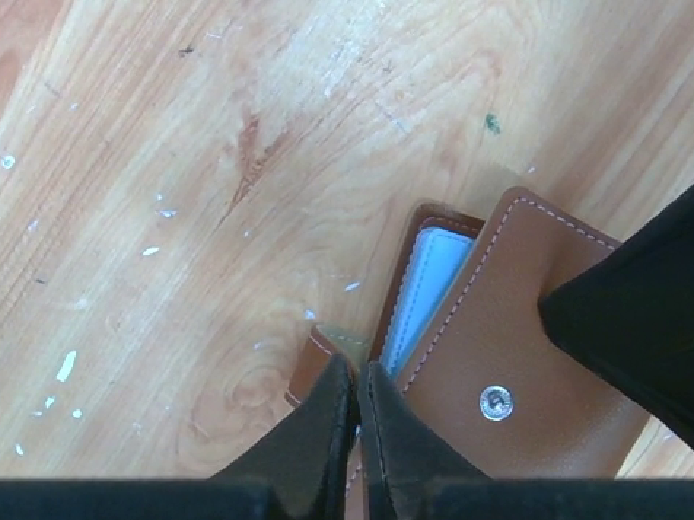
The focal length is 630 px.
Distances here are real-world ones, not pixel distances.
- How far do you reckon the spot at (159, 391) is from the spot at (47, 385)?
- 2.9 cm
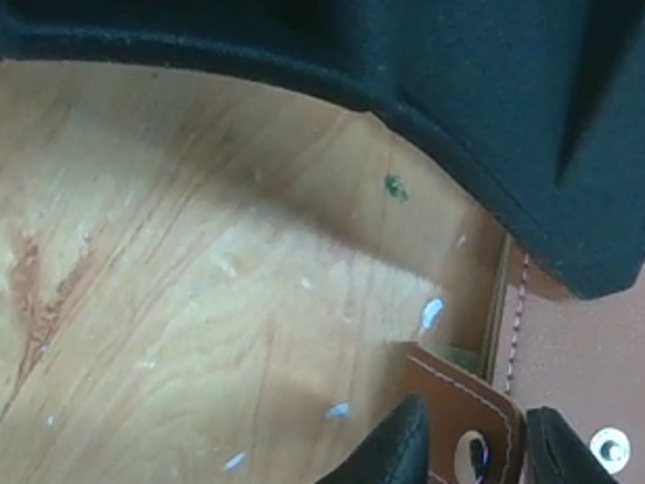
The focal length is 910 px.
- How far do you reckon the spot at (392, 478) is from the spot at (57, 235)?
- 8.2 cm
